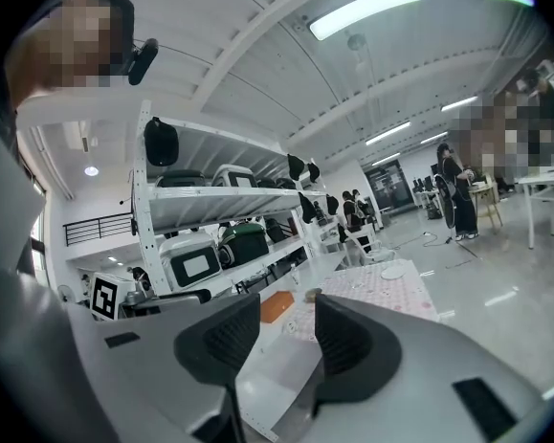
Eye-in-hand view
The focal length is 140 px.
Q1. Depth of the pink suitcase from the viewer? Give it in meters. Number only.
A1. Not in this picture

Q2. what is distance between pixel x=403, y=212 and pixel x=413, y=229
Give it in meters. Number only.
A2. 1.84

